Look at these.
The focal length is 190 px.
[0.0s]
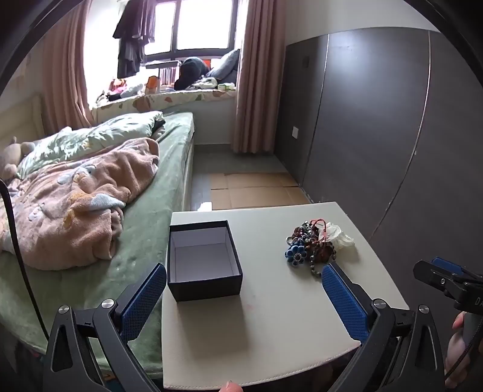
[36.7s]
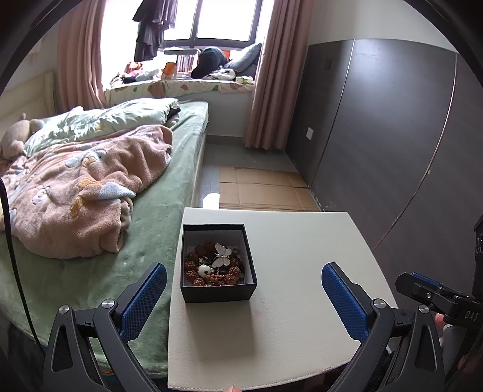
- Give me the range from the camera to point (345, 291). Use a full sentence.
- Looking through the camera, point (345, 291) is about 7.6 cm away.
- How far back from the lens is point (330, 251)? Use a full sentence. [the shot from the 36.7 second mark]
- The camera sees point (330, 251) at a depth of 37.0 cm.
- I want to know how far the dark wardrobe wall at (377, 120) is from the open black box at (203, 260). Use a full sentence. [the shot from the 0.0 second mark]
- The actual distance between the dark wardrobe wall at (377, 120) and the open black box at (203, 260) is close to 86.3 cm.
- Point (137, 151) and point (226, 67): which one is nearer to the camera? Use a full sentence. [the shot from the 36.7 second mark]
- From the camera's viewpoint, the closer of point (137, 151) and point (226, 67) is point (137, 151).
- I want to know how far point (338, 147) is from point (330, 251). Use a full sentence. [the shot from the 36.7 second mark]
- A string stretched from point (338, 147) to point (330, 251) would measure 88.9 cm.
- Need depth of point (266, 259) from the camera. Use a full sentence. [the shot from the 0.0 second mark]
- The scene depth at point (266, 259) is 33.6 cm.
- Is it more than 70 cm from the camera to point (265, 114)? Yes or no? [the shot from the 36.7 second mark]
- yes
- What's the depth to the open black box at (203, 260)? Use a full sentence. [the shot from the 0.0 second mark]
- The distance between the lens and the open black box at (203, 260) is 31.9 cm.
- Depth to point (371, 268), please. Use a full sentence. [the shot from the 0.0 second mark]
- The picture puts point (371, 268) at a depth of 31.0 cm.
